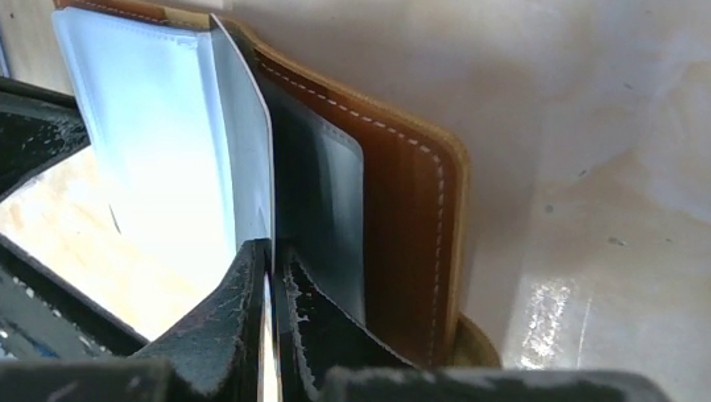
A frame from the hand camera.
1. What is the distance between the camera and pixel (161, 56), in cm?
About 15.4 cm.
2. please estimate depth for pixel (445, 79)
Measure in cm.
Somewhere near 11.6 cm.
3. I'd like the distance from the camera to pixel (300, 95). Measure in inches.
It's roughly 5.1 in from the lens.
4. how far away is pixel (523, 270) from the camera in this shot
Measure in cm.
Looks like 12.8 cm.
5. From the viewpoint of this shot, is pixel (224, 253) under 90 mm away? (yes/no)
no
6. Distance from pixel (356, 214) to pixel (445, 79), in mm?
It comes to 34 mm.
